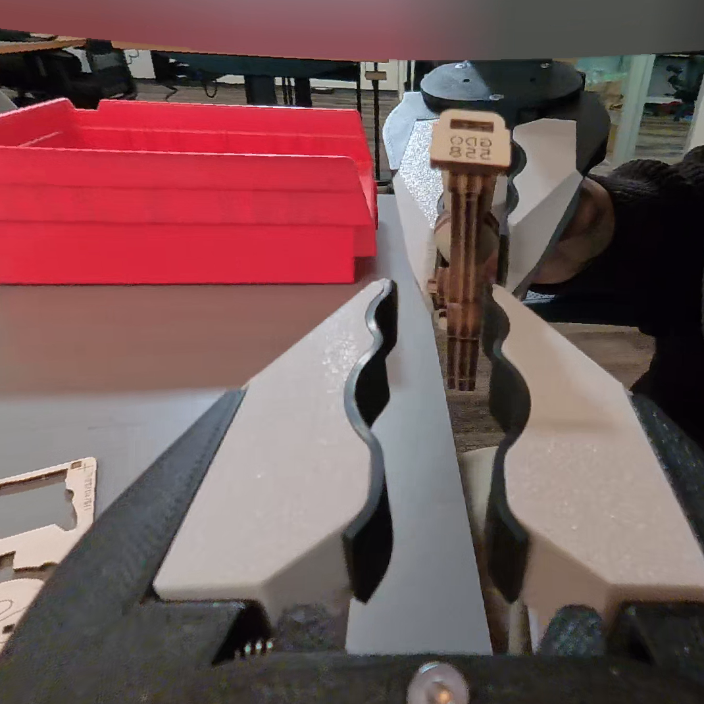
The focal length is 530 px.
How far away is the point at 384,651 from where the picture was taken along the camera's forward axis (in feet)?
0.616

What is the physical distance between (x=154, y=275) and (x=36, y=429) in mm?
164

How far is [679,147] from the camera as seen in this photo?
385.3cm

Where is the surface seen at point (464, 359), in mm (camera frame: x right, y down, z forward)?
(33, 2, 147)

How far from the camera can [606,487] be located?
0.072m

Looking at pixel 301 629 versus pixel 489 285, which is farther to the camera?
pixel 489 285

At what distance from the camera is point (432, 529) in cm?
22.9

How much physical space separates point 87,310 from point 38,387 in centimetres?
9.1

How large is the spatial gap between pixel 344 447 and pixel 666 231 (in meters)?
0.289

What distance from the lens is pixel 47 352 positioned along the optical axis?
14.50 inches

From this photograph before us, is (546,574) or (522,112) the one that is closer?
(546,574)

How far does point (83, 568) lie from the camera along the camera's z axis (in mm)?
74

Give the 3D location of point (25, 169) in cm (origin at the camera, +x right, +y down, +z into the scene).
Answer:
(-20.5, -12.0, 38.8)

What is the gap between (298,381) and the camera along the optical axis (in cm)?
10.0

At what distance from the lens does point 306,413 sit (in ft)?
0.304

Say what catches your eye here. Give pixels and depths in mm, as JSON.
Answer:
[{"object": "grey table", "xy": [22, 354], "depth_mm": 365}, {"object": "red bin", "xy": [145, 197], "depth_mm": 395}]

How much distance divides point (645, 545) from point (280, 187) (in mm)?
359
